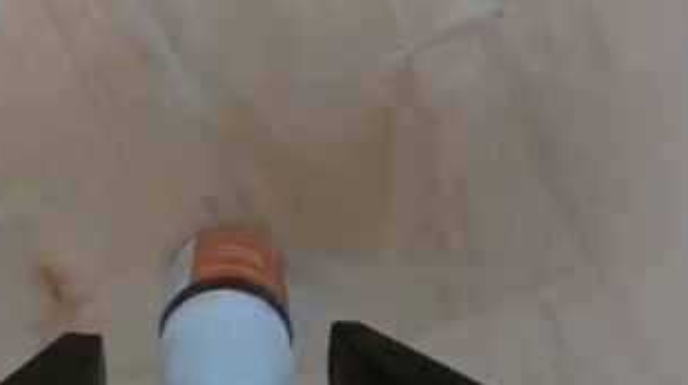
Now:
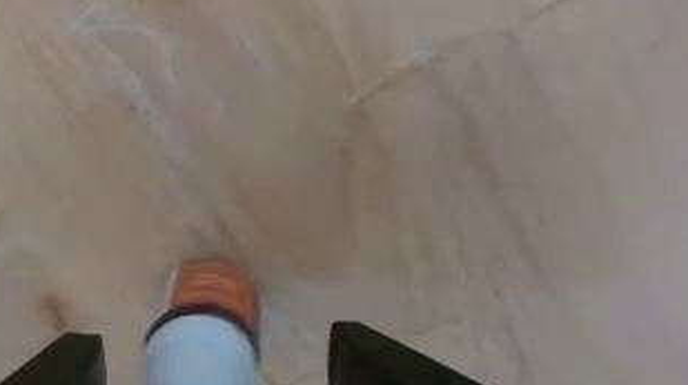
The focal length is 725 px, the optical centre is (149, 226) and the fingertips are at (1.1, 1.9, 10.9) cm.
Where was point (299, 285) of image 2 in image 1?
[328, 263]
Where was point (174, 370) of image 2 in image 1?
[200, 350]
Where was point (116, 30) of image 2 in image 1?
out of view
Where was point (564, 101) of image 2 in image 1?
[633, 67]
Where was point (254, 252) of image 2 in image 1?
[279, 224]
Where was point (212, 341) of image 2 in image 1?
[242, 318]
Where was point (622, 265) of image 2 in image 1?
[674, 250]
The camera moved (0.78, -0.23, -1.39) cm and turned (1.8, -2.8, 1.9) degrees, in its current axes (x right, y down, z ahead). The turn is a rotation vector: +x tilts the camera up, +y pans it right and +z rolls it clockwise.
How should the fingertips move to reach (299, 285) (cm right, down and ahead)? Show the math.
Same point in image 1: (328, 263)
Lens distortion: small
Without the rotation = (328, 263) rotated by (-1.8, 2.8, -1.9) degrees = (368, 280)
Shift in x = 368 - 299 = 69 px
Pixels from centre = 368 - 149 = 219 px
Depth = (focal length * move right - pixels from centre * move ahead) / shift = (725 * 0.78 - 219 * (-1.39)) / 69 = (565.5 - (-304.41)) / 69 = 869.91 / 69 = 12.6 cm
Right of the camera = (x - centre x) * depth / focal length = (299 - 149) * 12.6 / 725 = 2.6 cm
Down from the camera = (y - centre y) * depth / focal length = (285 - 226) * 12.6 / 725 = 1.0 cm
Offset = (right, down, depth) - fingertips = (2.6, 1.0, 12.6) - (1.1, 1.9, 10.9) = (1.5, -0.9, 1.7) cm
Between the fingers? no
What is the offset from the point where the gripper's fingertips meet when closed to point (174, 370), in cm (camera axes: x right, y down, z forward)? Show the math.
Same point in image 1: (200, 350)
Lens distortion: small
Without the rotation = (200, 350) rotated by (-1.8, 2.8, -1.9) degrees = (241, 372)
Shift in x = 241 - 174 = 67 px
Pixels from centre = 241 - 149 = 92 px
Depth = (focal length * move right - pixels from centre * move ahead) / shift = (725 * 0.78 - 92 * (-1.39)) / 67 = (565.5 - (-127.88)) / 67 = 693.38 / 67 = 10.3 cm
Right of the camera = (x - centre x) * depth / focal length = (174 - 149) * 10.3 / 725 = 0.4 cm
Down from the camera = (y - centre y) * depth / focal length = (370 - 226) * 10.3 / 725 = 2.0 cm
Offset = (right, down, depth) - fingertips = (0.4, 2.0, 10.3) - (1.1, 1.9, 10.9) = (-0.7, 0.1, -0.6) cm
Between the fingers? yes
